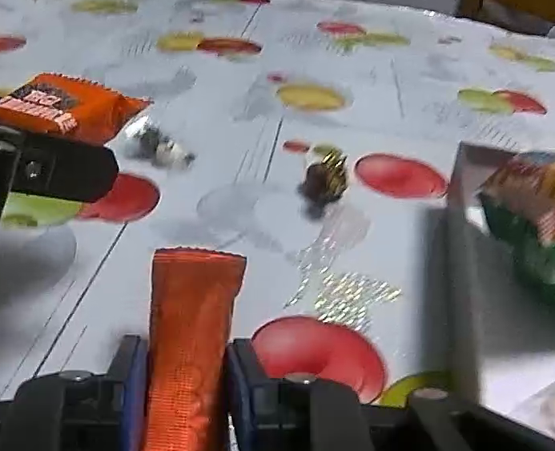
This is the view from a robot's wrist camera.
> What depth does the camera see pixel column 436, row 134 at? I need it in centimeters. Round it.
43 centimeters
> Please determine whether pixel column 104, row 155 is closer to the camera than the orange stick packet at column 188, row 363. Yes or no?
No
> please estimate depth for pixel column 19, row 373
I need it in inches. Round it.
8 inches
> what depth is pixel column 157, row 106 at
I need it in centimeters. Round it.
43 centimeters
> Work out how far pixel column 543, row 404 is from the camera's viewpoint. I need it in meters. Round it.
0.21 meters
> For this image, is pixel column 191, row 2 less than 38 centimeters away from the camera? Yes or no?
No
